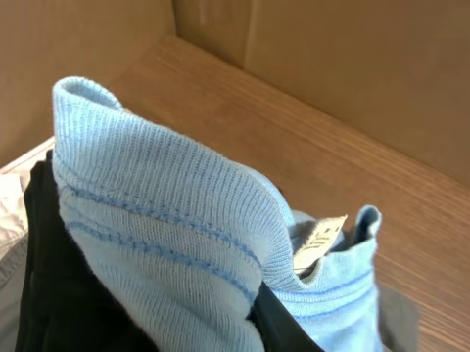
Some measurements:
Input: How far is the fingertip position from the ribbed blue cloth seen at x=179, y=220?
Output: Something like 3.3cm.
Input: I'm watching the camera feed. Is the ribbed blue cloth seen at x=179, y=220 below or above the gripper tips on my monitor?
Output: The ribbed blue cloth seen at x=179, y=220 appears above the gripper tips in the image.
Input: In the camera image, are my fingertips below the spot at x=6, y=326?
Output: No.
